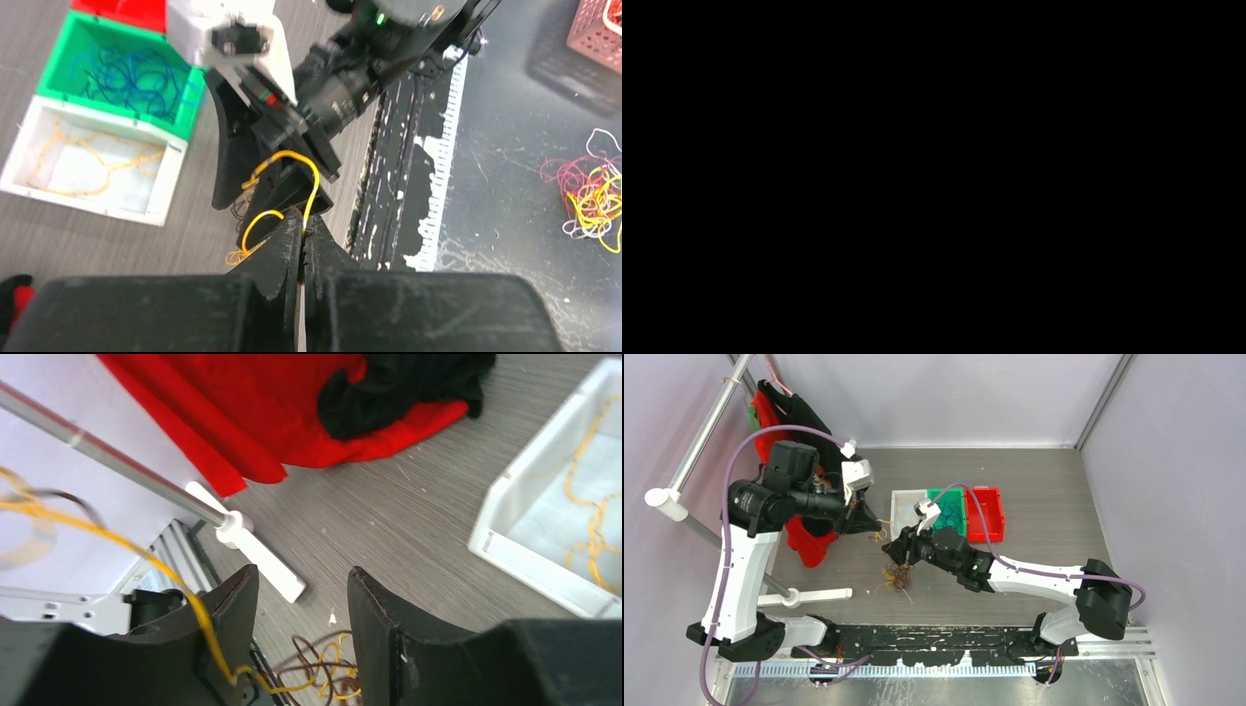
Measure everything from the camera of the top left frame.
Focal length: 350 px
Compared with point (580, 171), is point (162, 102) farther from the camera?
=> no
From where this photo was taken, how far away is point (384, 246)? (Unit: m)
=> 0.533m
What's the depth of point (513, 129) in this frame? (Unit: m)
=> 0.599m
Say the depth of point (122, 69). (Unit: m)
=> 0.514m
